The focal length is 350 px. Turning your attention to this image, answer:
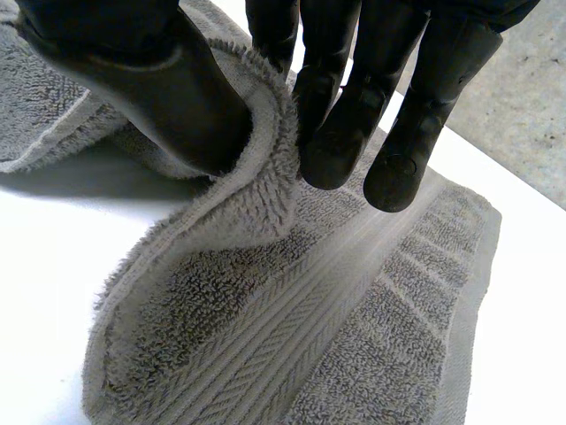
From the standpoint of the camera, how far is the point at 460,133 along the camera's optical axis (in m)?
0.644

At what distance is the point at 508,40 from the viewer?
570 mm

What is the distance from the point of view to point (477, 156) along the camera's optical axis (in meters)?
0.604

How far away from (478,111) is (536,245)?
28.5 centimetres

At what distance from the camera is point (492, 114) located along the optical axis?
1.992 ft

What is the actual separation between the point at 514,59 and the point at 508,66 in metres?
0.013

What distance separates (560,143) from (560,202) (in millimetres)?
95

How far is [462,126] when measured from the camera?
64.1 cm

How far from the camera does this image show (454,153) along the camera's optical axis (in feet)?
1.885

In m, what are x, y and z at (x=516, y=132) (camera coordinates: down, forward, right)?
(-0.132, 0.588, 0.404)

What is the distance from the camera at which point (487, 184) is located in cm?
53.2

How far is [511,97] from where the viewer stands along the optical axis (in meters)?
0.583

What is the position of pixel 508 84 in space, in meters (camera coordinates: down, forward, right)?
(-0.211, 0.583, 0.385)

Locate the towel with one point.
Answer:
[309,336]
